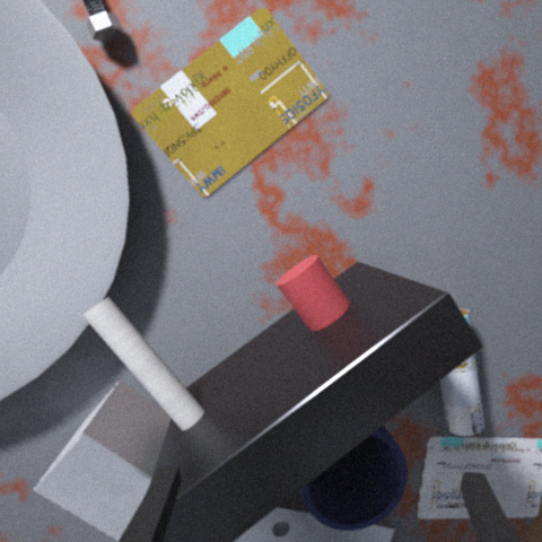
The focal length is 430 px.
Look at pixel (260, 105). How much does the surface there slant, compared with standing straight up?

90°

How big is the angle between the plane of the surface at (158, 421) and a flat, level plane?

90°

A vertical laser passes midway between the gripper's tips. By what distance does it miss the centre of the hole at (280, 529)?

102 mm

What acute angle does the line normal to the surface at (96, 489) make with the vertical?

0°

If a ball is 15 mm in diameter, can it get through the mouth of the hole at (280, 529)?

no

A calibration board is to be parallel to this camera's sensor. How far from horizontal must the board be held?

8°

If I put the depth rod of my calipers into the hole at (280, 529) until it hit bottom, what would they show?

5 mm

